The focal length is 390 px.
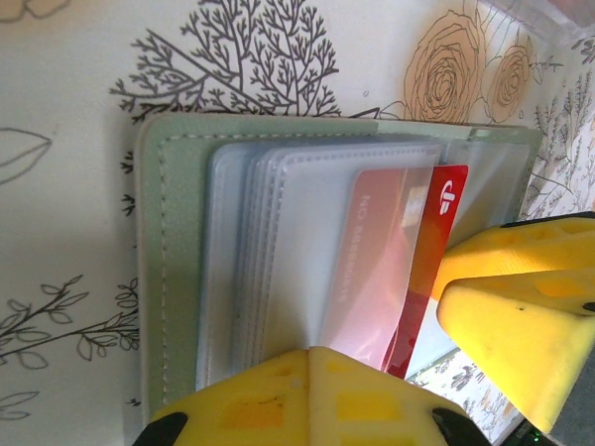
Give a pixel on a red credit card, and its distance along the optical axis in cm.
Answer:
(432, 235), 11.2 cm

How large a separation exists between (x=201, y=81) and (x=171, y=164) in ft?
0.050

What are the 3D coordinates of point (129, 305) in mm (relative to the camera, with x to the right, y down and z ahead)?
(-32, 16, 73)

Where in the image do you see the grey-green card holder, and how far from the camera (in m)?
(170,247), 0.069 m

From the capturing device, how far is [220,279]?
0.246 feet

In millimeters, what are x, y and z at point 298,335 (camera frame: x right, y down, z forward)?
(0, 26, 88)

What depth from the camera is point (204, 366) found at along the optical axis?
8.1 centimetres

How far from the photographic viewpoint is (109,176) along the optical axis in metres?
0.062

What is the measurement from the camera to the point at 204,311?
77 mm

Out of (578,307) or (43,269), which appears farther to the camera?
(578,307)

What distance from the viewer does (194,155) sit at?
66 mm

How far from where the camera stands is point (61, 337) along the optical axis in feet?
0.219

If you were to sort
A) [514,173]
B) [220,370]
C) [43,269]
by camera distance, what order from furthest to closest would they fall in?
[514,173]
[220,370]
[43,269]

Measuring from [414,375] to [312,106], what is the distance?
0.459 ft

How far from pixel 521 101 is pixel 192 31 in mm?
133

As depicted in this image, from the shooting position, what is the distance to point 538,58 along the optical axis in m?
0.143

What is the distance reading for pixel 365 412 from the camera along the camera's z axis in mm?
71

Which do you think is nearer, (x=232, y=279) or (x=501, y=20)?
(x=232, y=279)

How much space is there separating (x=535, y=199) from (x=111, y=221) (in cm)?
20.4
